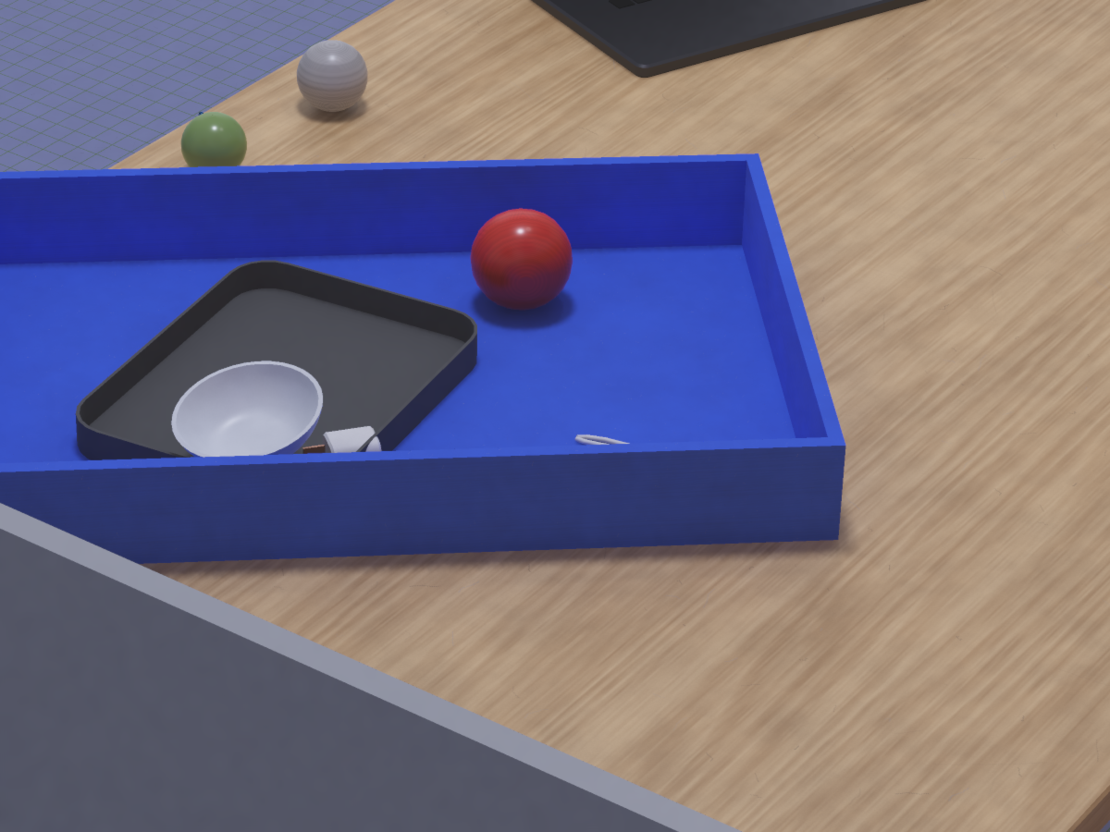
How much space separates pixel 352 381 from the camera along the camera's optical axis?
2.60 m

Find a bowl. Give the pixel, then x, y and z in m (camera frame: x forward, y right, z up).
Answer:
[249,410], at (2.502, -0.207, 0.003)

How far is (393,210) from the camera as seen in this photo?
2.73 metres

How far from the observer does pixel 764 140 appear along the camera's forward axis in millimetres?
2925

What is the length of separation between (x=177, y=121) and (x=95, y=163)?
148mm

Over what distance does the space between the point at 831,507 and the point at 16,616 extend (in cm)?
56.4

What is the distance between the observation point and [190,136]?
2824 millimetres

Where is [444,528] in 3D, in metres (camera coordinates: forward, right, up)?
(2.419, -0.072, -0.074)

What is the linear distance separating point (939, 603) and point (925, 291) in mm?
399

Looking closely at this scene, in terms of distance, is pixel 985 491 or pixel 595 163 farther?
pixel 595 163

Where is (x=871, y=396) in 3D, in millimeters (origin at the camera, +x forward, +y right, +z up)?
(2608, 224, 14)

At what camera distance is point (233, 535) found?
7.894 ft

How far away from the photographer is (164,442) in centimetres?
252.3

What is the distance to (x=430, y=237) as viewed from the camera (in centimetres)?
274.9

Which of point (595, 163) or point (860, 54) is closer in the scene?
point (595, 163)

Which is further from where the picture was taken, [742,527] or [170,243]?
[170,243]

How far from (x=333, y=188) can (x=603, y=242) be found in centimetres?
20.9

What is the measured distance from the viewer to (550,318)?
105.54 inches
